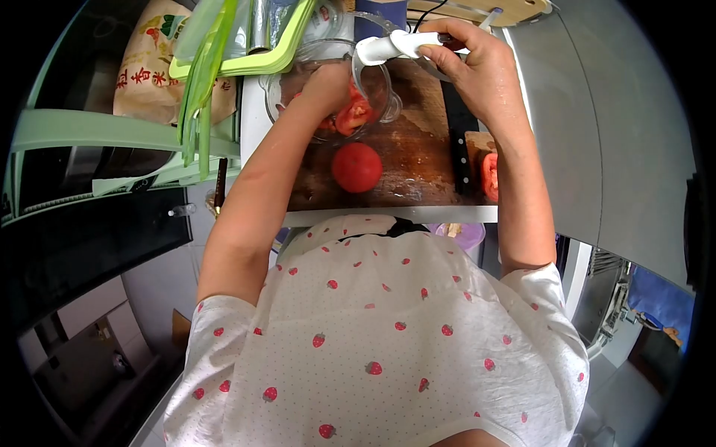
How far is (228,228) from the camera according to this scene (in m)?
0.20

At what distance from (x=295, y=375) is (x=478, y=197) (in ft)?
1.41

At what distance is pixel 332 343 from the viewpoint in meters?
0.14

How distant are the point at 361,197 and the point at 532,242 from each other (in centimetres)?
29.3

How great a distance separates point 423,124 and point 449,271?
0.969 feet

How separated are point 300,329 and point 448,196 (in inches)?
14.18

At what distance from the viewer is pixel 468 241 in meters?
1.24

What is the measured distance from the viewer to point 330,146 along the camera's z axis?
406 millimetres

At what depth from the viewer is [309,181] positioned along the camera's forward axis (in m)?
0.41

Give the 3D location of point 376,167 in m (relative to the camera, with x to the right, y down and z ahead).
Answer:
(0.038, -0.103, 0.354)

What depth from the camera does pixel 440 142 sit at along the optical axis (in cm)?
38.2

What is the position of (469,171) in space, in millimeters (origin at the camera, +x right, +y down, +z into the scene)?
(215, -115, 376)

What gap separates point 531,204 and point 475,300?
0.11 m

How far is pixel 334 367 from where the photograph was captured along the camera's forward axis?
12.9 centimetres

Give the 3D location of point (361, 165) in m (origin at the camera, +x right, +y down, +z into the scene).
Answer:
(0.013, -0.104, 0.346)

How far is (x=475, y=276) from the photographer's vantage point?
0.687ft

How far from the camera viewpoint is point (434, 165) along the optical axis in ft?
1.29

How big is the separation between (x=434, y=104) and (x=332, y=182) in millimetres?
248
